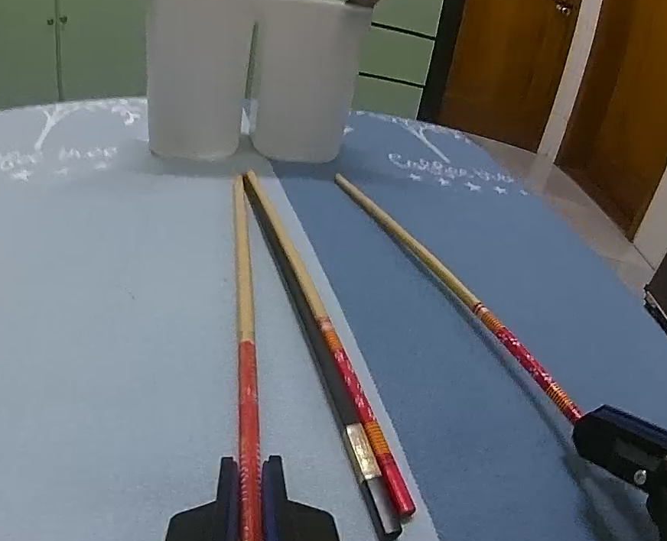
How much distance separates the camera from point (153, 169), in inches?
11.5 in
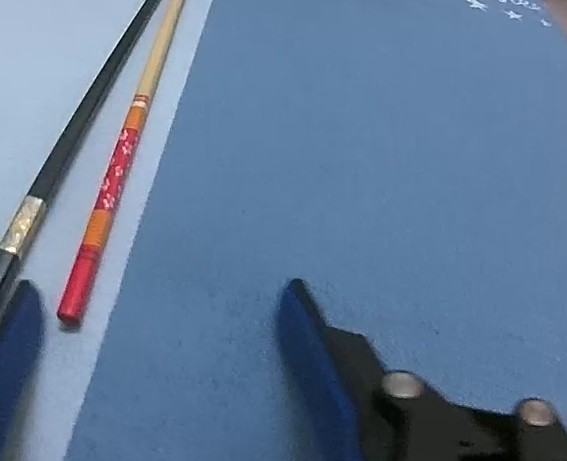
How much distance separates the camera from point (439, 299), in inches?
5.7 in
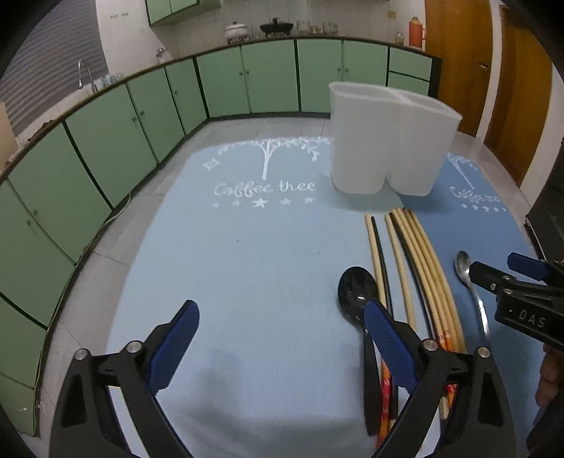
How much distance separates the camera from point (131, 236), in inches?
38.3 in
